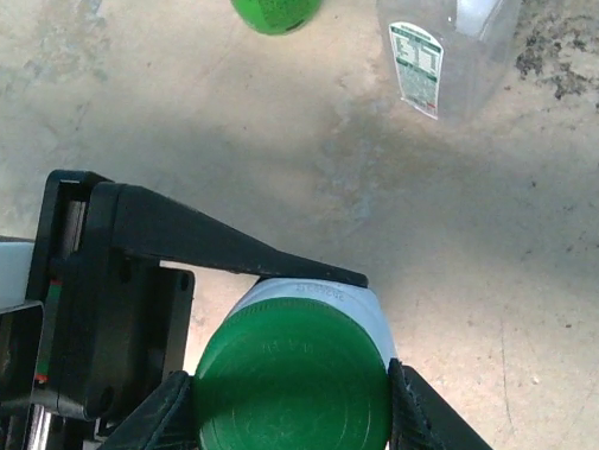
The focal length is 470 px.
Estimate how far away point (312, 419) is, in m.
0.087
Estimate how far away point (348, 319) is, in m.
0.092
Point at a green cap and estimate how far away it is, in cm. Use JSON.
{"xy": [292, 400], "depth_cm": 8.7}
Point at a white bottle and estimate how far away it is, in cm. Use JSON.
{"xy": [447, 5], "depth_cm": 20.5}
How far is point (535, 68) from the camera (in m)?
0.289
